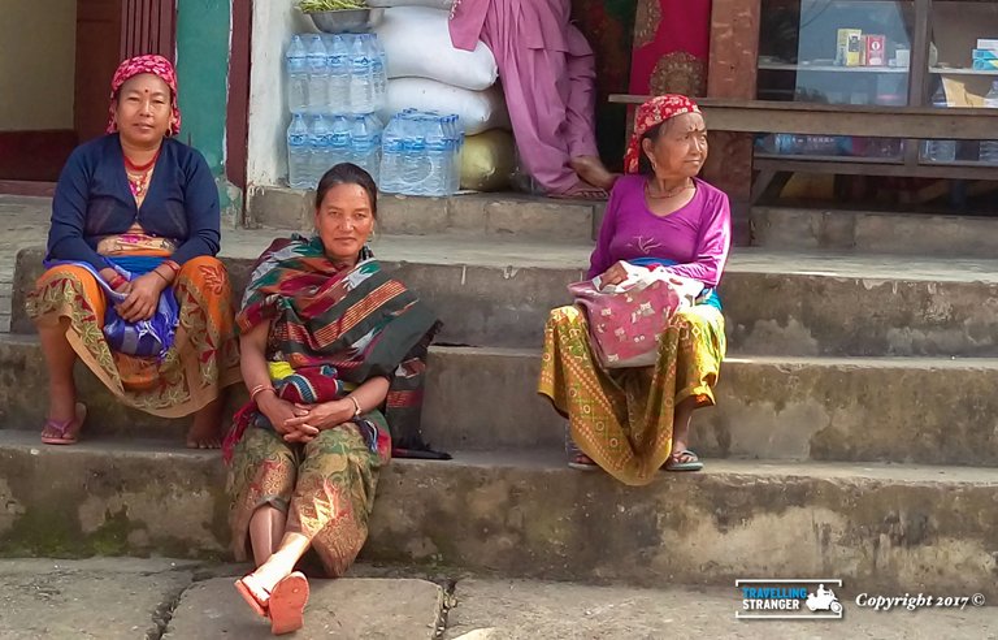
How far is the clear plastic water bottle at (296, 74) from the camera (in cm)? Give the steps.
Edges: (295, 34), (297, 114)
Real size ≈ 34.5 cm
Size in the image = sqrt((297 - 295)^2 + (114 - 34)^2) = 80 px
Focal length ≈ 1350 px
Depth = focal length * real size / size in the image = 1350 * 34.5 / 80 = 582.2 cm
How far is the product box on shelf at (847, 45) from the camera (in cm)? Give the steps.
Edges: (849, 28), (849, 66)
Real size ≈ 16.5 cm
Size in the image = 66 - 28 = 38 px
Depth = focal length * real size / size in the image = 1350 * 16.5 / 38 = 586.2 cm
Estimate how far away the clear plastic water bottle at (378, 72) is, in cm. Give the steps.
Edges: (375, 34), (382, 110)
Real size ≈ 33.9 cm
Size in the image = sqrt((382 - 375)^2 + (110 - 34)^2) = 76 px
Depth = focal length * real size / size in the image = 1350 * 33.9 / 76 = 602.2 cm
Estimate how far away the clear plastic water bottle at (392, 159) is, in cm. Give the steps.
Edges: (395, 114), (388, 194)
Real size ≈ 34.6 cm
Size in the image = sqrt((395 - 388)^2 + (194 - 114)^2) = 80 px
Depth = focal length * real size / size in the image = 1350 * 34.6 / 80 = 583.9 cm
